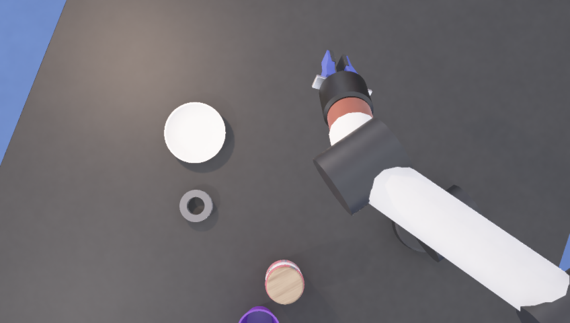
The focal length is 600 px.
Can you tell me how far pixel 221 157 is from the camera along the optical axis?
110.1 centimetres

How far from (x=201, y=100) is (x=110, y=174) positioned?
21.2cm

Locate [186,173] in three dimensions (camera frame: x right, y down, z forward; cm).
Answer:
(-17.9, 2.1, 109.7)

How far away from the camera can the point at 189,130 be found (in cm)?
109.8

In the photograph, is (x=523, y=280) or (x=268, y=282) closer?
(x=523, y=280)

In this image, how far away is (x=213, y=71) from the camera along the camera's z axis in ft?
3.644

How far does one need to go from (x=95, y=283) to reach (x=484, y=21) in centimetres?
86.3

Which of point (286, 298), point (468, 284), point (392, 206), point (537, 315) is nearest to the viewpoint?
point (537, 315)

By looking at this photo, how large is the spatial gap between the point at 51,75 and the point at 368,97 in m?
0.614

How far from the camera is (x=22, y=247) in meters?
1.081

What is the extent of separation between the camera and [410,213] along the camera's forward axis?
0.698 metres

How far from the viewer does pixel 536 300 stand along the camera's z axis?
65.3 centimetres

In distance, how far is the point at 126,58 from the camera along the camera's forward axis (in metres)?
1.108

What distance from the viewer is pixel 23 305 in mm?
1075

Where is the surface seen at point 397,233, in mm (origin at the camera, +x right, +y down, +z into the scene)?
(200, 127, 1069)

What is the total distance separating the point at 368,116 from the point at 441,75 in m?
0.399

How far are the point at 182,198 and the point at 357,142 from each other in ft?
1.496

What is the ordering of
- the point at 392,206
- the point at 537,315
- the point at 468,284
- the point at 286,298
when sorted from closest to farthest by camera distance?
the point at 537,315 → the point at 392,206 → the point at 286,298 → the point at 468,284

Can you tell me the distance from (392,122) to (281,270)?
1.141 feet

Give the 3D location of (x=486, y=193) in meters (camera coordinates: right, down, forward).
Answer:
(0.372, 0.059, 1.109)

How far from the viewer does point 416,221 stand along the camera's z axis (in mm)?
696

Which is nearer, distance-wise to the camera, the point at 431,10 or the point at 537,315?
the point at 537,315

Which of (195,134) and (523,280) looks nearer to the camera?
(523,280)
